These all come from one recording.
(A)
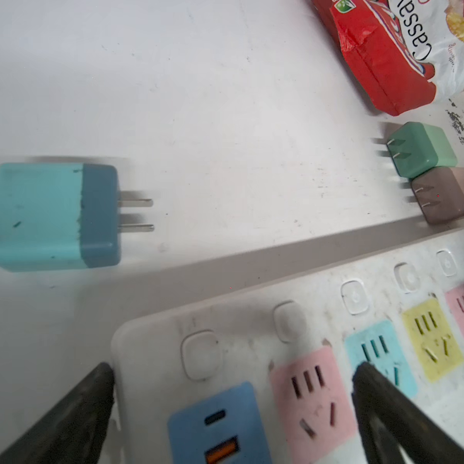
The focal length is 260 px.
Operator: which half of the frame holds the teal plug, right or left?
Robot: right
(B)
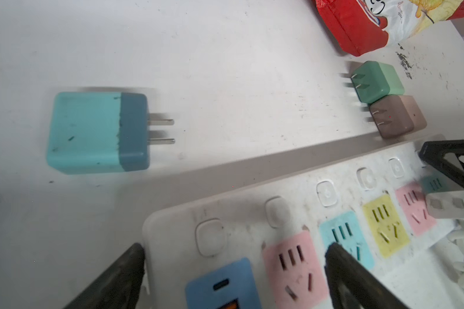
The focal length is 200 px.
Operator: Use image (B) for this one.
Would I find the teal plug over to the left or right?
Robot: right
